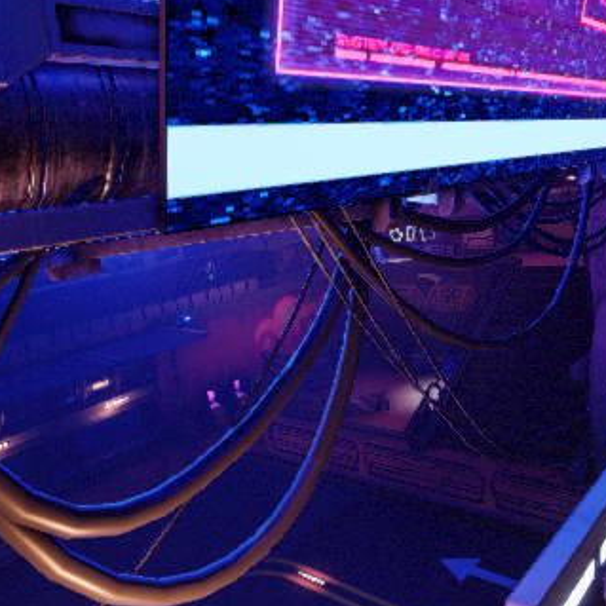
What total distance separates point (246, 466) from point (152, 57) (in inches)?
963

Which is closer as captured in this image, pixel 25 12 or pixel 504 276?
pixel 25 12

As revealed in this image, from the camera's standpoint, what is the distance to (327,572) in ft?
60.6

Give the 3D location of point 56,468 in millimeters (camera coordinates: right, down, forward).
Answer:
(-10110, 6729, 27057)

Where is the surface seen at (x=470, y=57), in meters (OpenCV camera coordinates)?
(1.55, -2.27, 5.31)

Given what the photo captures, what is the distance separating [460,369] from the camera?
26.8 meters

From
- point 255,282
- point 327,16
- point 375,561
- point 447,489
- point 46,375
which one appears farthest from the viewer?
point 255,282

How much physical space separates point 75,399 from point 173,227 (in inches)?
1015

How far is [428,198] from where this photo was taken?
6.58 meters

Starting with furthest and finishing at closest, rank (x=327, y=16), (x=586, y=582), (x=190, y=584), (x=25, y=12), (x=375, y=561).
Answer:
1. (x=375, y=561)
2. (x=586, y=582)
3. (x=190, y=584)
4. (x=327, y=16)
5. (x=25, y=12)

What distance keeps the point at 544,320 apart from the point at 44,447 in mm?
23914

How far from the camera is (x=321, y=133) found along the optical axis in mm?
4275

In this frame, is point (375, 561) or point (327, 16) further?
point (375, 561)

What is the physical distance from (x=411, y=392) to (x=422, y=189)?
88.0 ft

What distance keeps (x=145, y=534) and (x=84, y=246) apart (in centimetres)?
1964

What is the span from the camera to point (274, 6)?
3.62 metres

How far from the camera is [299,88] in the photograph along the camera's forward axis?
3.98m

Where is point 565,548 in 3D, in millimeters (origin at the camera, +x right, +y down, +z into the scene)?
(2460, 2256, 5629)

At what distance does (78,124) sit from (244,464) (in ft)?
80.0

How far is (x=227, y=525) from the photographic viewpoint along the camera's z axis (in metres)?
22.2

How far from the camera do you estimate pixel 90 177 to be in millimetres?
4037

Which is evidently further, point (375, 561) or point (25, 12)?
point (375, 561)

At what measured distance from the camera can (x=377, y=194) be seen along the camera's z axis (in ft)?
16.3
